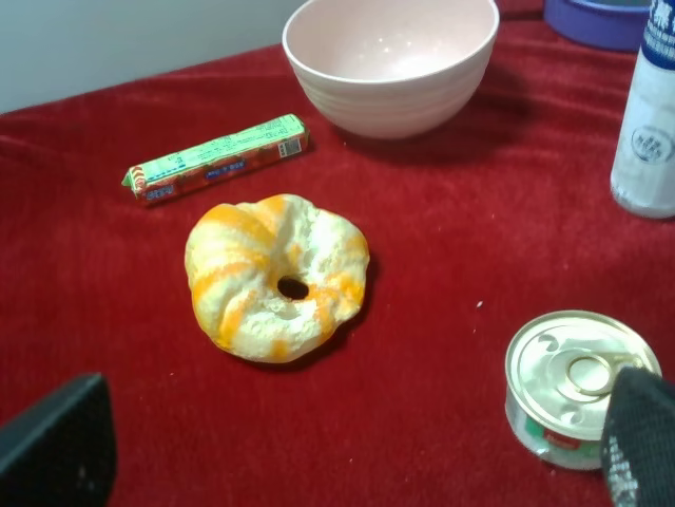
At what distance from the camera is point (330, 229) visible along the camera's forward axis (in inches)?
14.58

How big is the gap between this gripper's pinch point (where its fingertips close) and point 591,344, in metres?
0.202

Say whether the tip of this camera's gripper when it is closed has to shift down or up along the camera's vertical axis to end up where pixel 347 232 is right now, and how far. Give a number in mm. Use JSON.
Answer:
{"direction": "up", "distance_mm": 44}

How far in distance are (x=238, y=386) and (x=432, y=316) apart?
0.371 ft

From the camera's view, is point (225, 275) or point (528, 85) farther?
point (528, 85)

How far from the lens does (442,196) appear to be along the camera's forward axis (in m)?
0.423

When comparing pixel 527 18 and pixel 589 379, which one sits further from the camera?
pixel 527 18

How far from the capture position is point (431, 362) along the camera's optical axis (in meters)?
0.339

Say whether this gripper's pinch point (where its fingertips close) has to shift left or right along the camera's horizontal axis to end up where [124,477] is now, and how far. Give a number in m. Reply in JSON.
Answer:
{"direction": "left", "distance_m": 0.035}

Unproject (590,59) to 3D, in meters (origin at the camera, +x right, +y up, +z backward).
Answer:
(0.194, 0.155, -0.507)

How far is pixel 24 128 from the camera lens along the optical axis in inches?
21.25

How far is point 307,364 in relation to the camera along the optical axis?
347 mm

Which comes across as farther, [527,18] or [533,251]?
[527,18]

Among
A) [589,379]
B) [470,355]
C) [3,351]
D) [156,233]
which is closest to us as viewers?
[589,379]

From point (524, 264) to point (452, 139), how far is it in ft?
0.415

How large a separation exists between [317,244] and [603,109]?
24.4 cm

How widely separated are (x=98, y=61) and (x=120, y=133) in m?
0.092

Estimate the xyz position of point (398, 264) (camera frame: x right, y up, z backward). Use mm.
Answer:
(34, -4, -388)

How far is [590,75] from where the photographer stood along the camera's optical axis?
49.3 cm

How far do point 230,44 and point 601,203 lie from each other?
361 millimetres

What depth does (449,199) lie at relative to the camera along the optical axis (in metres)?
0.421

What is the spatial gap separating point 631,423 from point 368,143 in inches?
15.35

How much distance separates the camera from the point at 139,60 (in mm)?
574

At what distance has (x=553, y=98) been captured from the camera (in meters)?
0.479

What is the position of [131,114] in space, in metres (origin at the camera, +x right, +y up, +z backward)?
(-0.176, 0.119, -0.536)

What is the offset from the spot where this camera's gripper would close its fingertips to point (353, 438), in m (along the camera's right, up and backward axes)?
(0.002, -0.059, -0.192)

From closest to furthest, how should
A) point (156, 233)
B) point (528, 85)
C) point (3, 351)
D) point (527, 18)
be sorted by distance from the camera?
point (3, 351), point (156, 233), point (528, 85), point (527, 18)
